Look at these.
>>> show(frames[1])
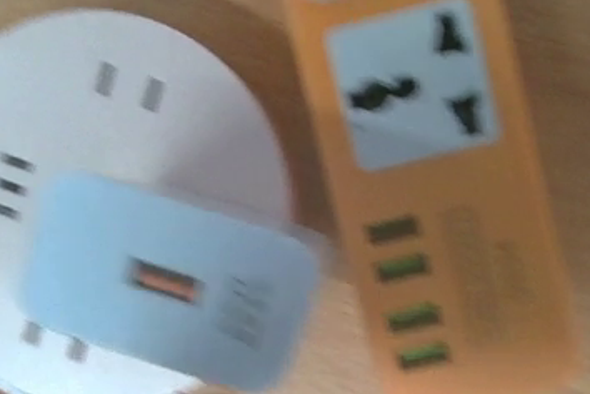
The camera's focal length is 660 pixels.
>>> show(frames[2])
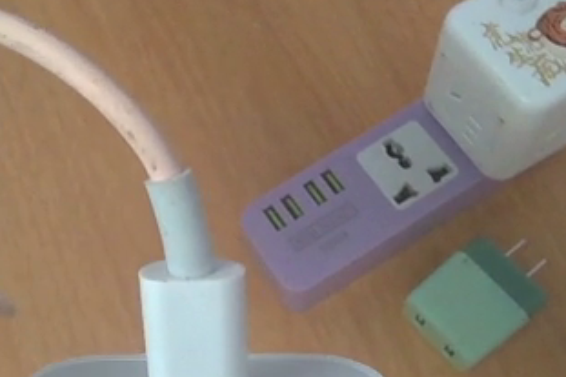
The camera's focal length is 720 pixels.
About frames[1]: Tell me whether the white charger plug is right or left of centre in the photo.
left
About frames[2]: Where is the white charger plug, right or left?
right
